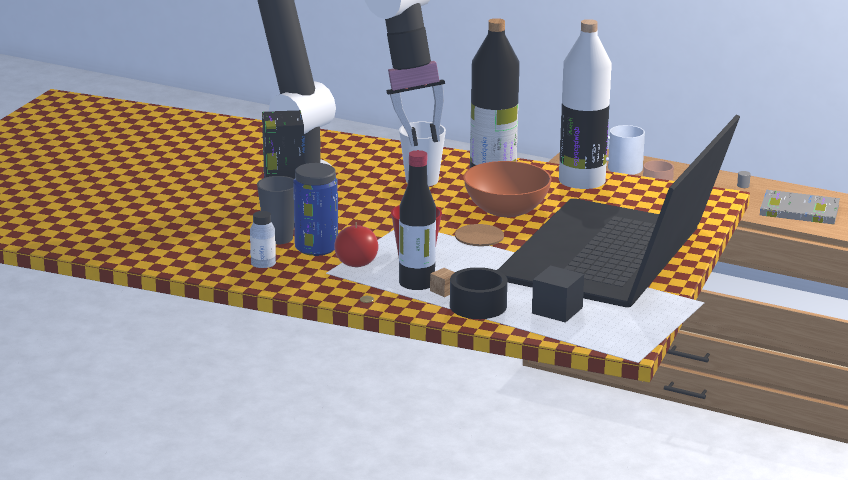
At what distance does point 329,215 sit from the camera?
3207 millimetres

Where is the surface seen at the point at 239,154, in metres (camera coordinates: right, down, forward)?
(-0.358, -0.166, 3.653)

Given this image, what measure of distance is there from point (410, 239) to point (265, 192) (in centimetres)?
30.3

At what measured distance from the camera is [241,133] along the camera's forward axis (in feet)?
12.32

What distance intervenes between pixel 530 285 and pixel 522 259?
8.6cm

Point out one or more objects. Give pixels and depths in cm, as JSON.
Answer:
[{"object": "cup", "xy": [278, 205], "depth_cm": 323.8}, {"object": "bottle", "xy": [585, 111], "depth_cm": 344.8}]

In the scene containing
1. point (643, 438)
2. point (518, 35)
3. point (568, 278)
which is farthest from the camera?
point (518, 35)

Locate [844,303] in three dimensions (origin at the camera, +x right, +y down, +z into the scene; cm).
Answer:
(98.6, 14.9, 442.0)

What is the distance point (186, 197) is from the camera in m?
3.46

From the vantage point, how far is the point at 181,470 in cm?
432.5

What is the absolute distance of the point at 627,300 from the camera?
10.024 feet

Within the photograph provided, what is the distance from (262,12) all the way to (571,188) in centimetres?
65.8

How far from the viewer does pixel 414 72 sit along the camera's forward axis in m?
3.25

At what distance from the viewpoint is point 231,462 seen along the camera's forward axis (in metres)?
4.36

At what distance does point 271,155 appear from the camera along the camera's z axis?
3281 mm

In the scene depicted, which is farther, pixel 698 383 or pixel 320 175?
pixel 698 383

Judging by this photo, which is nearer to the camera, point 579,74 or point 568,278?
point 568,278

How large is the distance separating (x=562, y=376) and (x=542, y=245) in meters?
1.54
